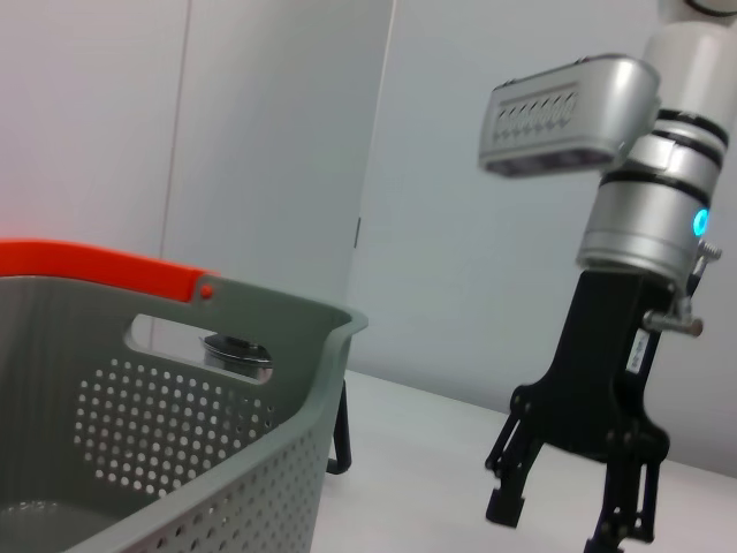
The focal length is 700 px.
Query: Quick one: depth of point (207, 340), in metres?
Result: 0.573
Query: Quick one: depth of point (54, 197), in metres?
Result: 0.495
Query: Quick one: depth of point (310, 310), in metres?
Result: 0.425
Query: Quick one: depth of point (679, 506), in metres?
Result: 0.680
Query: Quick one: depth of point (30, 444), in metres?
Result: 0.482
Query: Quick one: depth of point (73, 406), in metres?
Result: 0.484
